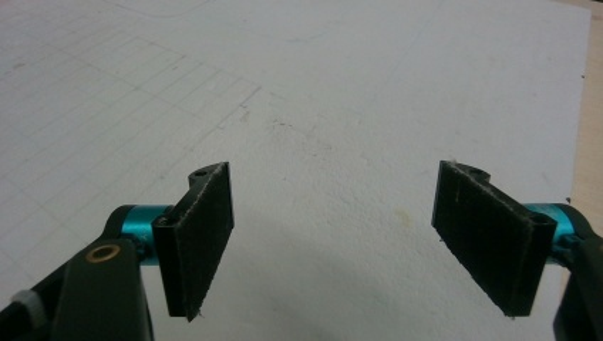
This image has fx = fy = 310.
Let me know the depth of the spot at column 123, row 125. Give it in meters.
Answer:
0.202 meters
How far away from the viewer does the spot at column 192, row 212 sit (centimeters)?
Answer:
7.5 centimeters
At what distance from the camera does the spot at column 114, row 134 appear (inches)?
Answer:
7.8 inches
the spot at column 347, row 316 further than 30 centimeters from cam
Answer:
No
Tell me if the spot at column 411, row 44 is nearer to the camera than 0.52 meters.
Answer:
Yes
